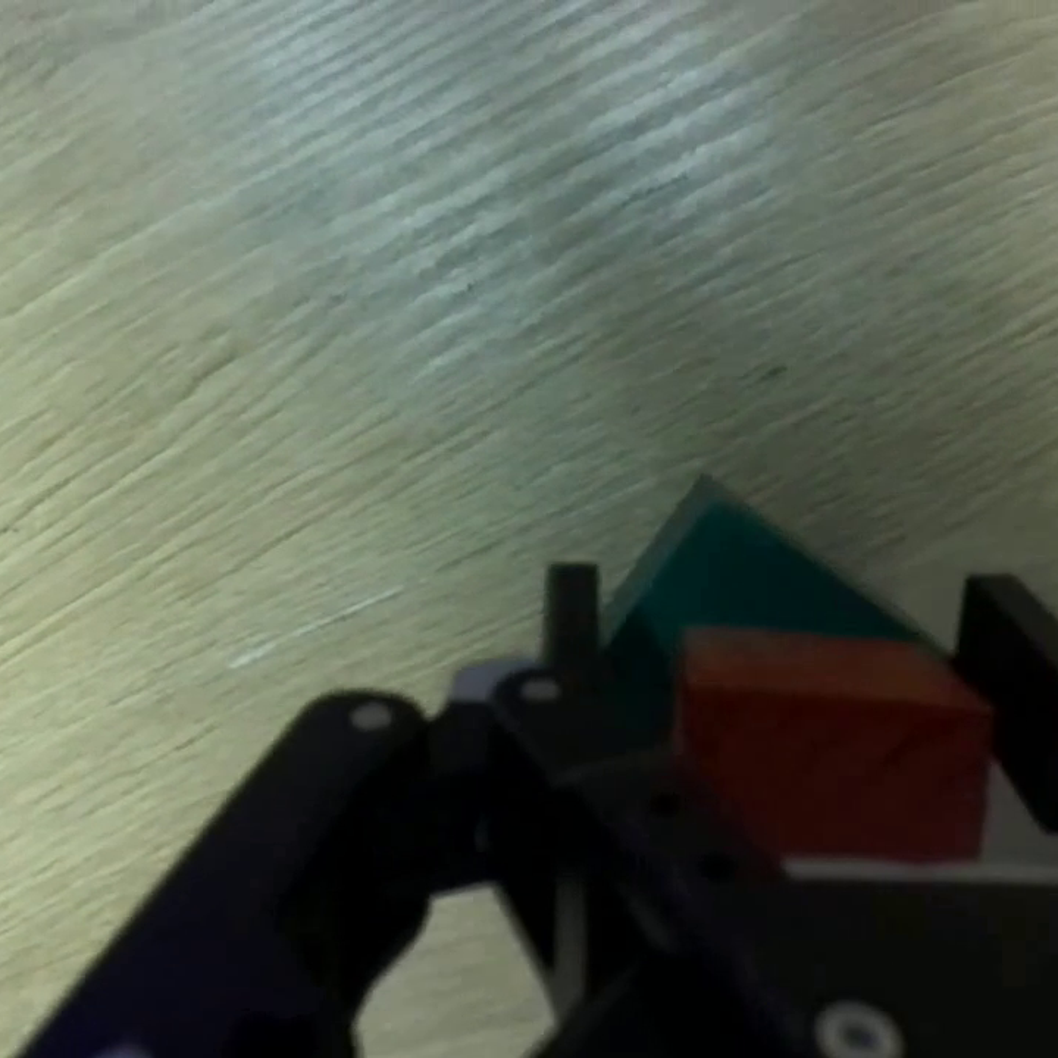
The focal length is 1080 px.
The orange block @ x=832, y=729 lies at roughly 0.147 metres from the camera.
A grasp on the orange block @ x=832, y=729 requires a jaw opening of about 0.043 metres.
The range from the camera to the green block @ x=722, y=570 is 0.174 metres.
